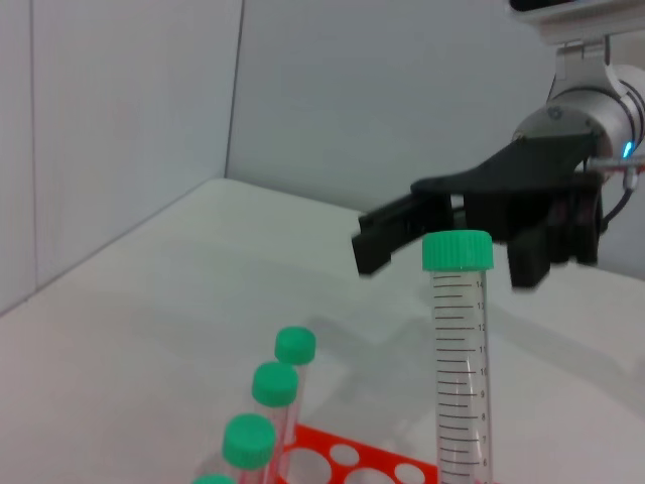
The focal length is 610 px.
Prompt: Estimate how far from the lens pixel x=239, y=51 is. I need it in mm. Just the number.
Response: 796

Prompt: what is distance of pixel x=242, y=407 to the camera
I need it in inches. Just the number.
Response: 17.1

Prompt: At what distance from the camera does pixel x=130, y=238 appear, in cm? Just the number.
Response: 63.3

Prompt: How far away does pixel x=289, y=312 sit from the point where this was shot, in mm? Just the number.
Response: 559

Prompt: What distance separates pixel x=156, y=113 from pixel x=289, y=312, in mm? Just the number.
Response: 254

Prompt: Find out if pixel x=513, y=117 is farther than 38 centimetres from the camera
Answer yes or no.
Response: yes

